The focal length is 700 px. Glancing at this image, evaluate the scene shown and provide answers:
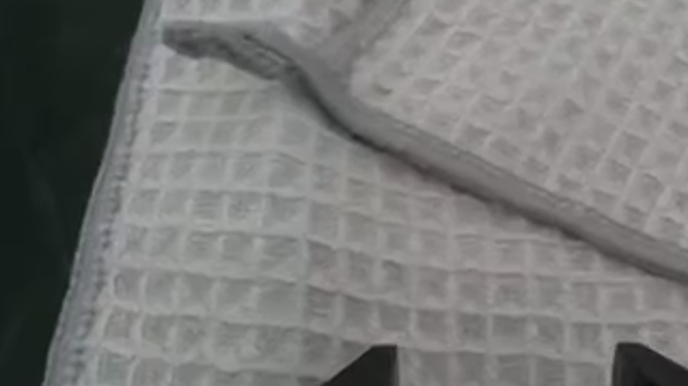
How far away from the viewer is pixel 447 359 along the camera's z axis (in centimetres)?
11.6

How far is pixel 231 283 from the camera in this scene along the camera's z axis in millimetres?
122

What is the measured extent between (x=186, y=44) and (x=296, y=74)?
2.3 centimetres

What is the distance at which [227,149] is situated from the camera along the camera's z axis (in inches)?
5.35

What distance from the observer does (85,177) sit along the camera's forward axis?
137 mm

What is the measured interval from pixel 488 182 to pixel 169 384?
6.7 centimetres

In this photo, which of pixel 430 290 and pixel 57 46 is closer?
pixel 430 290

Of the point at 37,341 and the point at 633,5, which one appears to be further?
the point at 633,5

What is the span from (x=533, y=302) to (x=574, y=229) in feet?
0.06

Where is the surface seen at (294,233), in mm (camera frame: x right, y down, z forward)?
(-8, 7, 126)

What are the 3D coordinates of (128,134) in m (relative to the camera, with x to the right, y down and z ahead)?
(-0.040, -0.010, 0.140)

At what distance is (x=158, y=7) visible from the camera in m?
0.15

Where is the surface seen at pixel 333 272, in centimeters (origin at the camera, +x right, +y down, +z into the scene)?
(-0.2, 1.4, 12.4)

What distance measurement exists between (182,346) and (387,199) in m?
0.04

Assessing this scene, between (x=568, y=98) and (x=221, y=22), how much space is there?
0.07 meters

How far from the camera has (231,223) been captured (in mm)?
127

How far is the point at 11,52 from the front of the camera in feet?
0.49

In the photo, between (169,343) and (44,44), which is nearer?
(169,343)

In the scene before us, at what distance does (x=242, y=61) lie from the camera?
0.474ft

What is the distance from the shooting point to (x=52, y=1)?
0.16 m

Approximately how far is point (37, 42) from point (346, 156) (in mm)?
67
